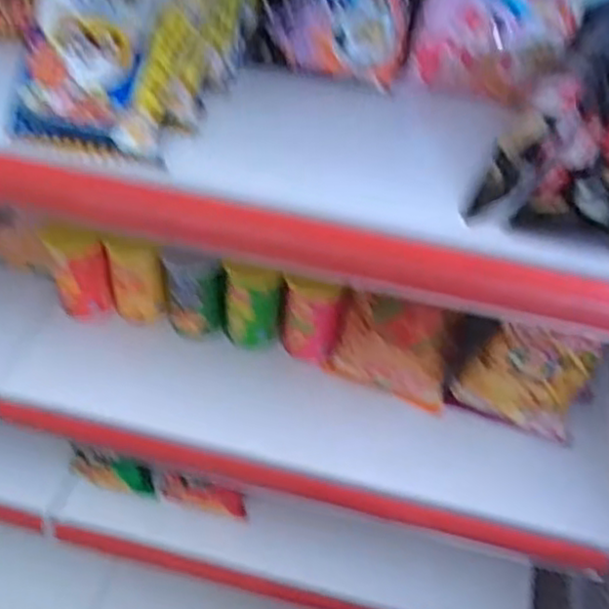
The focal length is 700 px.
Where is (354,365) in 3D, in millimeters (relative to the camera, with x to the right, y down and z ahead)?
(57, 73, 799)

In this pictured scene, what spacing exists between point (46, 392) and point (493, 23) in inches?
26.94

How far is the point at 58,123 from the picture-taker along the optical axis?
53.2 centimetres

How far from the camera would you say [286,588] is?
93.1 cm

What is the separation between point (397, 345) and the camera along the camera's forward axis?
735mm

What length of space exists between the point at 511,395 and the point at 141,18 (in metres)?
0.494

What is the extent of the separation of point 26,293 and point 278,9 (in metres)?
0.504

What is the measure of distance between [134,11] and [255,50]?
12.8cm

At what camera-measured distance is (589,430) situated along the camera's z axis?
81.4 cm

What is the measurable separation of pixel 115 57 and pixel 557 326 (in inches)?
14.56

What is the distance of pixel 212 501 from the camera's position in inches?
38.71

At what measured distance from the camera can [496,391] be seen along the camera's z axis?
2.424 ft

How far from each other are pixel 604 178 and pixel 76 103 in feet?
1.212

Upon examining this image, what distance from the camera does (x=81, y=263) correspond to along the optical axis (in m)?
0.807

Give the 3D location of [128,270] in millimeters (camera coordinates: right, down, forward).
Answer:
(-205, -35, 819)

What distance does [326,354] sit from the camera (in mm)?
813

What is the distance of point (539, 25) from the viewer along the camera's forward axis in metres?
0.613

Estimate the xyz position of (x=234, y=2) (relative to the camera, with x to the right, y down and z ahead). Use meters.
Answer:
(-0.057, -0.238, 0.601)
